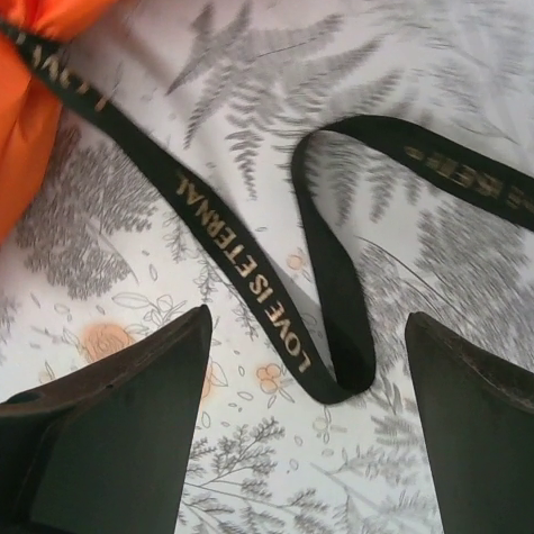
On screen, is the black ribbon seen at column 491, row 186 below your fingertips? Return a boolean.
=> False.
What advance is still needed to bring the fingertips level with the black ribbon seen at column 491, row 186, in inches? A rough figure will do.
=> That'd be 4 in.
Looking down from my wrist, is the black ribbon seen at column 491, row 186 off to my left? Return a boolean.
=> False
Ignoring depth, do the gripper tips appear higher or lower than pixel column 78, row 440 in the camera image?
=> In the camera image, the gripper tips appear higher than pixel column 78, row 440.
